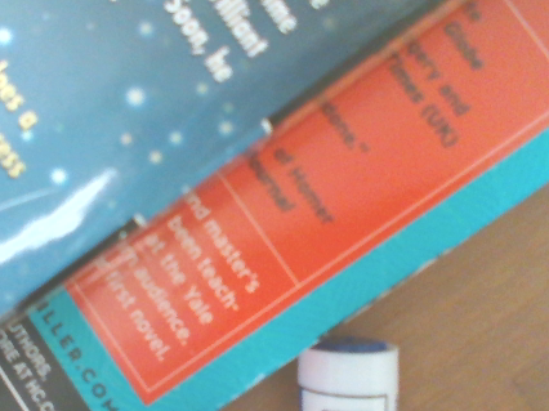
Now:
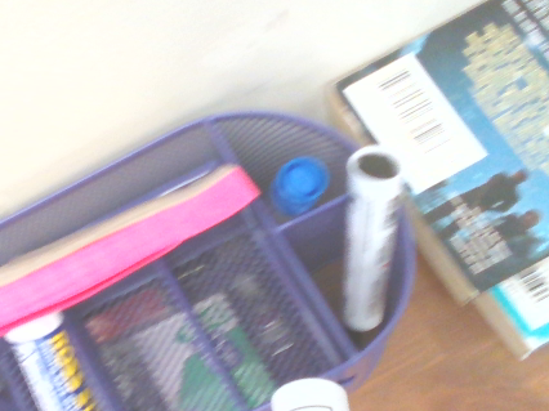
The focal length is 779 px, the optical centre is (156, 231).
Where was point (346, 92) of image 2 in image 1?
out of view
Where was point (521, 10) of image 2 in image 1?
out of view
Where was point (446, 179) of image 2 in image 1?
out of view
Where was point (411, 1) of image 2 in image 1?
out of view
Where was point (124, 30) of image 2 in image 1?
out of view
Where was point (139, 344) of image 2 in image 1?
out of view
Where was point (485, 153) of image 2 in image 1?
out of view
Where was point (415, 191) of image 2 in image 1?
out of view
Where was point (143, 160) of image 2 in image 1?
out of view
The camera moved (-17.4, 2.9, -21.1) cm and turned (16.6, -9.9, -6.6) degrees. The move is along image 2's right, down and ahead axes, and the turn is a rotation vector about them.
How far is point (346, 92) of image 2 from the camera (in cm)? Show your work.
Same point in image 1: out of view, so can't triangulate
Depth by eye ≈ 33.0 cm
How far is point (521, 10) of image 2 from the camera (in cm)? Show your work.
Same point in image 1: out of view, so can't triangulate
Depth by eye ≈ 32.7 cm
